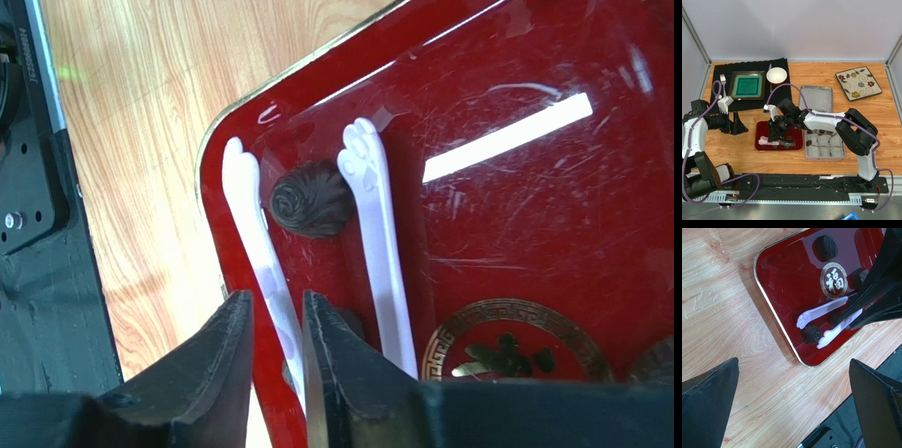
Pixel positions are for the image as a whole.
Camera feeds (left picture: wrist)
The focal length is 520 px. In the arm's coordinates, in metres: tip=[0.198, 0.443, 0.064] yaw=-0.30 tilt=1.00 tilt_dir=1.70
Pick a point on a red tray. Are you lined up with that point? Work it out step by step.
Red tray: at (611, 197)
Spot straight below the gripper: (344, 287)
Gap right in the picture ≈ 0.083 m
Gap up in the picture ≈ 0.029 m
Picture right, in the arm's axes = (cos(yaw), sin(yaw)) = (cos(-0.30), sin(-0.30)) = (0.955, -0.296)
Picture up, in the arm's axes = (-sin(yaw), cos(yaw)) = (0.296, 0.955)
Move = gap right × picture right + gap up × picture up = 0.083 × (0.955, -0.296) + 0.029 × (0.296, 0.955) = (0.088, 0.003) m
Target = tip + move = (0.198, 0.443) + (0.088, 0.003) = (0.286, 0.446) m
Distance to move = √(0.088² + 0.003²) = 0.088 m
Lined up (within 0.02 m)? 0.088 ≥ 0.02, so no
